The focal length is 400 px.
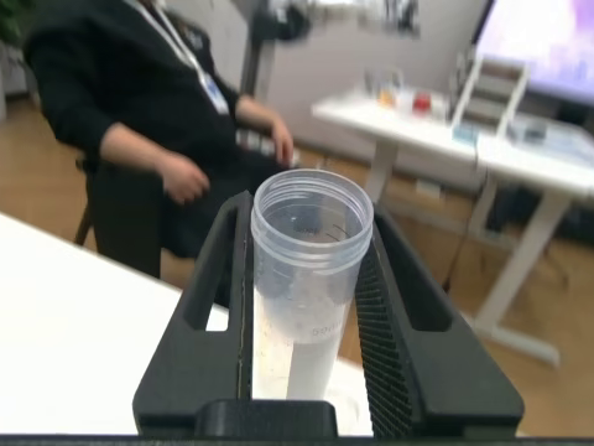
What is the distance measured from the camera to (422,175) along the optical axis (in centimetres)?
323.6

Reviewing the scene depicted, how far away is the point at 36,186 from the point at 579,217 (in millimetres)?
3223

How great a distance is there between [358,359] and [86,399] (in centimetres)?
120.3

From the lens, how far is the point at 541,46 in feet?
7.64

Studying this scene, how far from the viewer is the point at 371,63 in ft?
9.80

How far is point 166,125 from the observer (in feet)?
3.33

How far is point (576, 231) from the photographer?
2632 mm

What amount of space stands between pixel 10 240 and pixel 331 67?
291.9 cm

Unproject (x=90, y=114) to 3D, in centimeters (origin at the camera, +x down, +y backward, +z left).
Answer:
(-25.0, -89.6, 47.6)

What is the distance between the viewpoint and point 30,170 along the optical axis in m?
2.15

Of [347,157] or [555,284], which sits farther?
[347,157]

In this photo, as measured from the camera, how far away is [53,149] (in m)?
2.44

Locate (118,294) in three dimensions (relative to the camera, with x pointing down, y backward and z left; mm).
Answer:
(88, -479, 221)

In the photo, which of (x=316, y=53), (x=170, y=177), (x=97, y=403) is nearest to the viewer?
(x=97, y=403)

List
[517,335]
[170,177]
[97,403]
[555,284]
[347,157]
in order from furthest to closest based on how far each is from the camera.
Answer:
[347,157] → [555,284] → [517,335] → [170,177] → [97,403]

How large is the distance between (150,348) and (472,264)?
2104mm

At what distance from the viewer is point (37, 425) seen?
325 mm

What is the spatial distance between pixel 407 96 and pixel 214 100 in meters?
1.28

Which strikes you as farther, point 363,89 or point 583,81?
point 583,81

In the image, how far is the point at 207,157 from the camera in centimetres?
107.8

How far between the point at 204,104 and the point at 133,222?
393 mm

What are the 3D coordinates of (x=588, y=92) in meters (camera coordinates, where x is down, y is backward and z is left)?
(-0.731, -2.350, -1.627)

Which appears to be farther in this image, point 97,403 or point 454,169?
point 454,169
